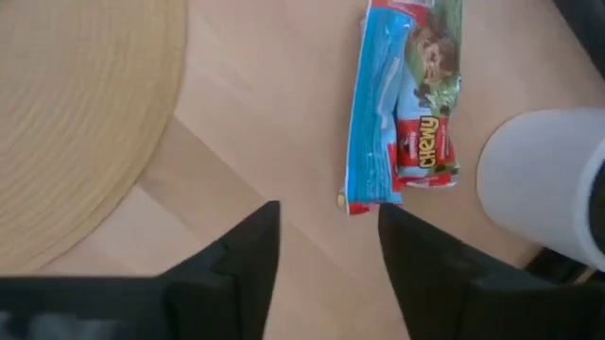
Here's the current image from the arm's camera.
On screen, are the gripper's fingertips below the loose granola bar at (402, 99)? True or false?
True.
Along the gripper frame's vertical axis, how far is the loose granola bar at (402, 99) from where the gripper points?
You'd move 2.9cm up.
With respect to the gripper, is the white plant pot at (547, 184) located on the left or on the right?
The answer is right.
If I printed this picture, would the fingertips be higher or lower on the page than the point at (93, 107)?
The fingertips are lower in the picture.
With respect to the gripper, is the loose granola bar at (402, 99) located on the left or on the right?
The answer is right.
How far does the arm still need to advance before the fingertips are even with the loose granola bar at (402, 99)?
About 9.7cm.
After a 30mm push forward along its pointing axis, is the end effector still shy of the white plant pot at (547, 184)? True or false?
True
